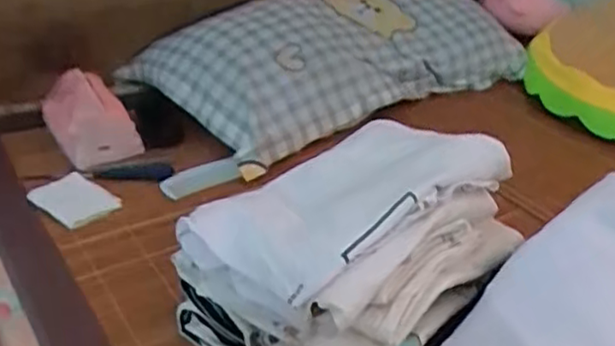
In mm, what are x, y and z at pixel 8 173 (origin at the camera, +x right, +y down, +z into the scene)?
(-354, 0, 811)

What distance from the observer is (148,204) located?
0.81m

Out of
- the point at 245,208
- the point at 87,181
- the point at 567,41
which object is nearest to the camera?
the point at 245,208

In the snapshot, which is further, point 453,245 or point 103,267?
point 103,267

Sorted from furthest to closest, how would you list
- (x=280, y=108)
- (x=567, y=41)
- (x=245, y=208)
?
(x=567, y=41) → (x=280, y=108) → (x=245, y=208)

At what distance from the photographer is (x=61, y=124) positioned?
0.83 m

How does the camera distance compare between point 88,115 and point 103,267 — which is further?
point 88,115

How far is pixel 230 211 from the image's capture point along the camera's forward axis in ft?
1.85

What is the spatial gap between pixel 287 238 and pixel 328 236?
34 mm

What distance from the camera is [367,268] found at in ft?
1.67

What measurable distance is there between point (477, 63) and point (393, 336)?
0.75 meters

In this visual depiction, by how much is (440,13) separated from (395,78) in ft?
0.81

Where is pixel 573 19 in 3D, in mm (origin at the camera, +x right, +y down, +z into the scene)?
(459, -265, 1131)

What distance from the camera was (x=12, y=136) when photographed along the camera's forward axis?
86.3 centimetres

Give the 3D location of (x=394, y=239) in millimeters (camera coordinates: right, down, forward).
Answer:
(69, 53, 528)

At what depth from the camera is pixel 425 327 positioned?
0.55 meters

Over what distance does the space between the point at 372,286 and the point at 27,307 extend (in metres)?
0.36

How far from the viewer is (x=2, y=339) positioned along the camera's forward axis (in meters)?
0.64

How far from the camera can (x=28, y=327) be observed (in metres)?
0.61

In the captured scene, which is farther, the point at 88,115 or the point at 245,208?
the point at 88,115

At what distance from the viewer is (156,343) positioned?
0.64 metres

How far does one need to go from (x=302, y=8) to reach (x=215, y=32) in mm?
161

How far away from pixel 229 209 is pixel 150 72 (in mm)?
508
